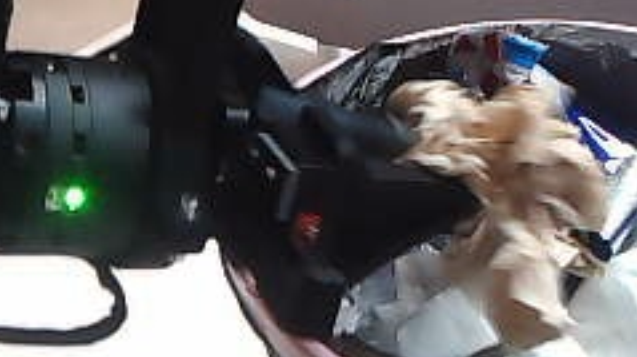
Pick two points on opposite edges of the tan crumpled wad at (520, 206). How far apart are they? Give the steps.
True size ≈ 8.8 cm
Edge pixels: (481, 93), (565, 338)
Size in pixels = √((565 − 481)² + (338 − 93)²) = 259 px
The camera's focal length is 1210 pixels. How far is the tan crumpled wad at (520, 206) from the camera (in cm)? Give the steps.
Depth = focal length × true size / size in pixels = 1210 × 8.8 / 259 = 41.1 cm
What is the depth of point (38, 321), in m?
0.766
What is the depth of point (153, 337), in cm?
75.1
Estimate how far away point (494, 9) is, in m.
0.908
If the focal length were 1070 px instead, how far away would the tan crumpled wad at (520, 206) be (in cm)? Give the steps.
Depth = focal length × true size / size in pixels = 1070 × 8.8 / 259 = 36.4 cm
